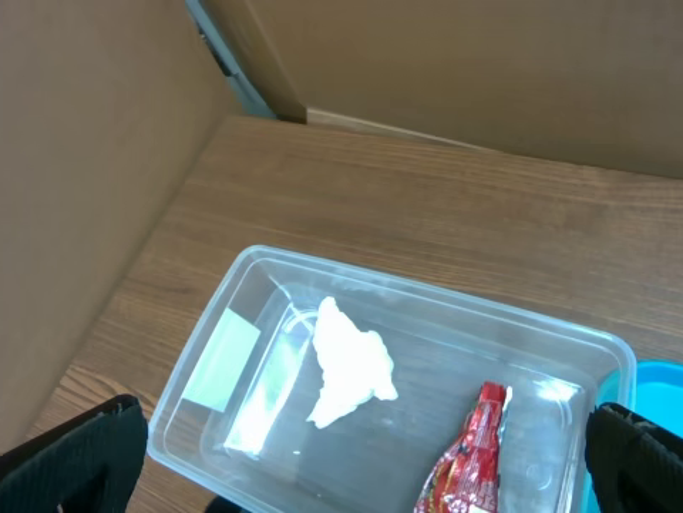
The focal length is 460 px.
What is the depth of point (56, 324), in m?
0.512
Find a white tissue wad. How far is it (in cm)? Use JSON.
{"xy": [353, 356], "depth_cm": 39.3}
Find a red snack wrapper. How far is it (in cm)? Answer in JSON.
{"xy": [463, 479], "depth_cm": 34.7}
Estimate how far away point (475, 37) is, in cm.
42.7
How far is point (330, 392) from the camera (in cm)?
38.4
